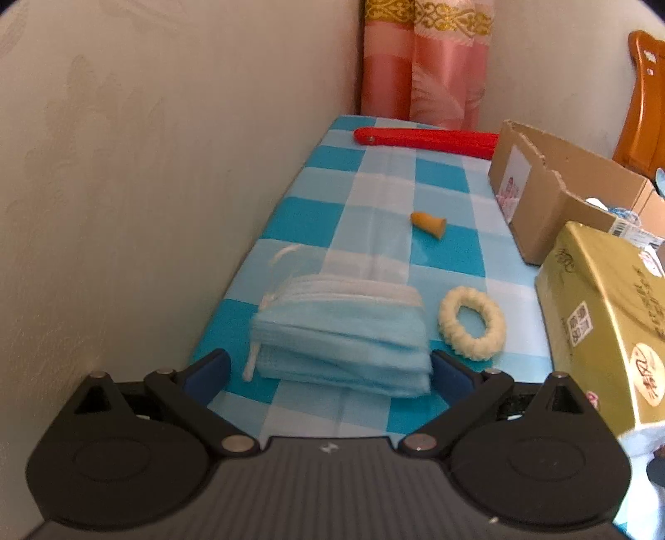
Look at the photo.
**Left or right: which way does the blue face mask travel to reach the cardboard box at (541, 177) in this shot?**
right

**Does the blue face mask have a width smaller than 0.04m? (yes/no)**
no

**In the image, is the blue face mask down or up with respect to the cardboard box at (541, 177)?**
down

